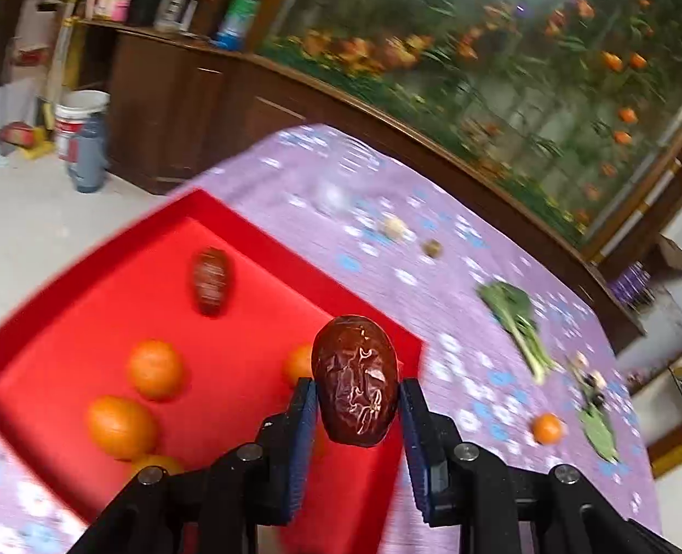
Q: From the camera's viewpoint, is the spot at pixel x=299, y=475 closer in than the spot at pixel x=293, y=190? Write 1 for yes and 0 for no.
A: 1
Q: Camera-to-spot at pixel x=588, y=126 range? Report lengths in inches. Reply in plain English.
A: Maybe 42.7 in.
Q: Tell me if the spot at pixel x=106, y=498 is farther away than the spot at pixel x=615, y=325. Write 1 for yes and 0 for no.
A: 0
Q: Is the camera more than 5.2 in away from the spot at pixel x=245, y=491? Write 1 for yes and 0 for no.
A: 0
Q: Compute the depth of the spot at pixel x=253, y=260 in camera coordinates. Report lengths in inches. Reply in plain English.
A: It's 11.0 in away.
